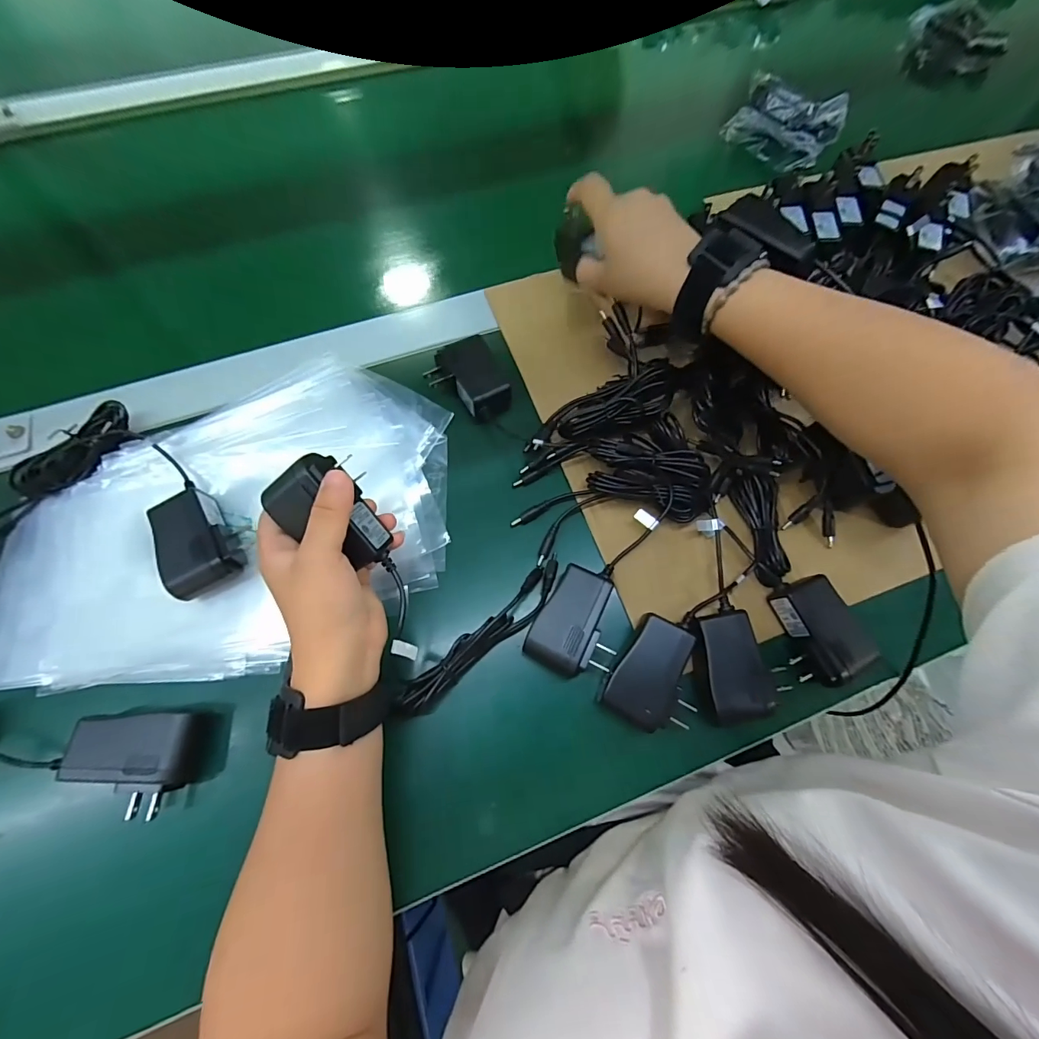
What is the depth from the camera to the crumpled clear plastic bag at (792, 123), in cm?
52.6
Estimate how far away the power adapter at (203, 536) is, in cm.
32.5
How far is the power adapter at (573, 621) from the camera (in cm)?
32.8
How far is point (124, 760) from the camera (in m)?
0.267
